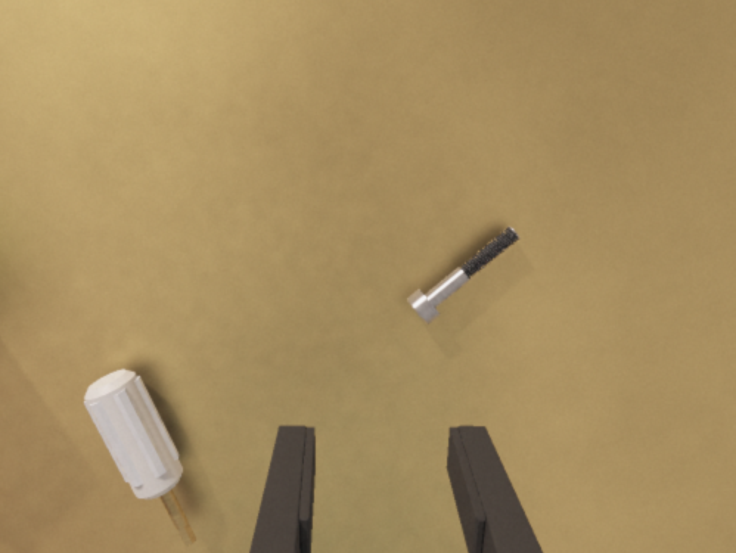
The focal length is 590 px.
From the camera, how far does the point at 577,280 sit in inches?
11.13

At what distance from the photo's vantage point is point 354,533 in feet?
0.986

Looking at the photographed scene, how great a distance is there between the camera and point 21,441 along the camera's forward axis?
0.273 metres

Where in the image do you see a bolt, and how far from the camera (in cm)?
(460, 276), 26.5 cm

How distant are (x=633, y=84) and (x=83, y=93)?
239 mm

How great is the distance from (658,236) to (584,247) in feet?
0.115

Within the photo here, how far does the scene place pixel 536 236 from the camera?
0.906 ft

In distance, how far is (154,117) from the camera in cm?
24.8

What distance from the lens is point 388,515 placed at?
11.81 inches

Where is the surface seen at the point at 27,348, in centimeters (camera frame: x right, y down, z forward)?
(-15.6, 3.3, 26.4)

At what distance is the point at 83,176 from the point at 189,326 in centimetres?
8.1

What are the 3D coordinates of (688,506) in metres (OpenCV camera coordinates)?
(0.163, 0.118, 0.315)

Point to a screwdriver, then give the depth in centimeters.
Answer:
(139, 441), 25.4 centimeters

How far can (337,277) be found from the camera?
0.271m

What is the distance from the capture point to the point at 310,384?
0.281 m

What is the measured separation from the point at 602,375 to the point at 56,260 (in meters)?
0.261
